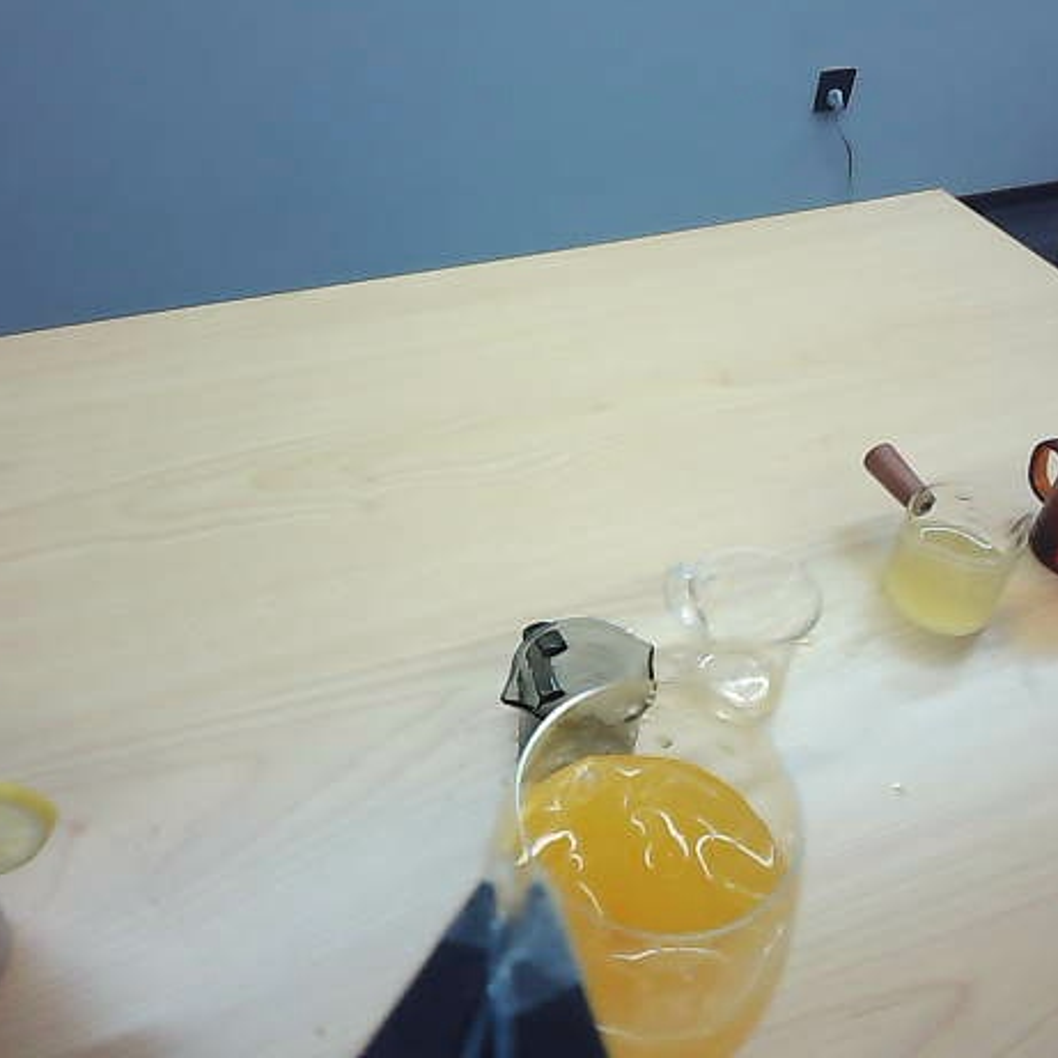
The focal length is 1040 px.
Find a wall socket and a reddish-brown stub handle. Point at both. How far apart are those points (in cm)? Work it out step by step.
Wall socket: pixel (841, 76), depth: about 229.0 cm
Reddish-brown stub handle: pixel (887, 462), depth: about 57.6 cm
Gap in the image plane: about 98.9 cm
Depth gap = 229.0 - 57.6 = 171.4 cm
Straight-line distance = sqrt(gap in the image plane^2 + depth gap^2) = sqrt(98.9^2 + 171.4^2) = 197.9 cm
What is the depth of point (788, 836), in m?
0.45
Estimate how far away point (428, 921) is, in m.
0.41
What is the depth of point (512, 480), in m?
0.60
